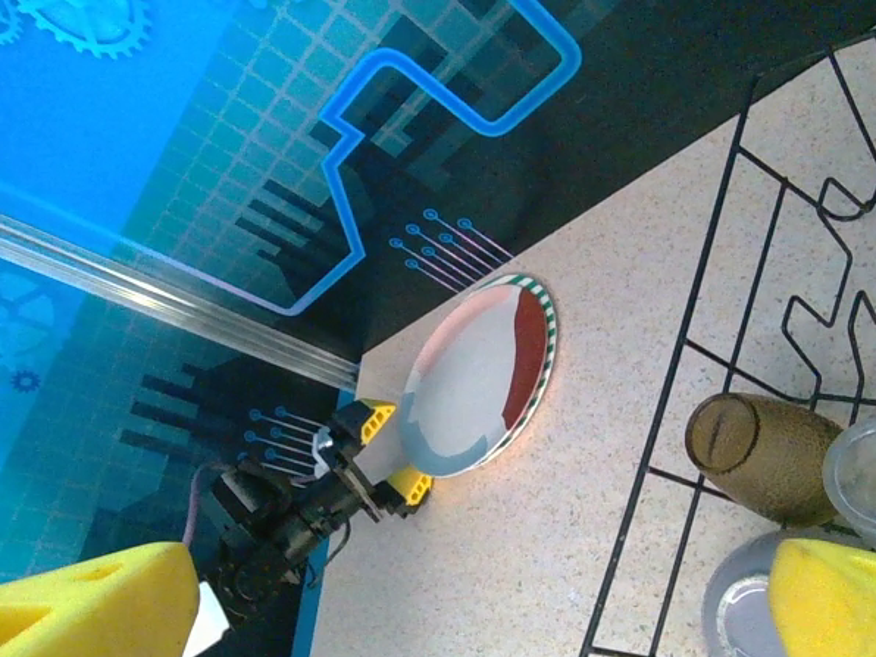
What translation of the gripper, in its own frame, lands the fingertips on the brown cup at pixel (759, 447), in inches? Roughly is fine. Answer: right: 6, down: 4, forward: 7
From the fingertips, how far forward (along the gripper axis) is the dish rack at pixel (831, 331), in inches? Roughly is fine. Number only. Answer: 12
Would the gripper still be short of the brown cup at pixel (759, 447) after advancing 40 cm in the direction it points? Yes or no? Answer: no
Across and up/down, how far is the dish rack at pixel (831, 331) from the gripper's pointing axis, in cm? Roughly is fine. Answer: right: 25, down: 9
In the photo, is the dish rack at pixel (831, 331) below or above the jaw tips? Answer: above
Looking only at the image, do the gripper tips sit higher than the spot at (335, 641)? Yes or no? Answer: yes
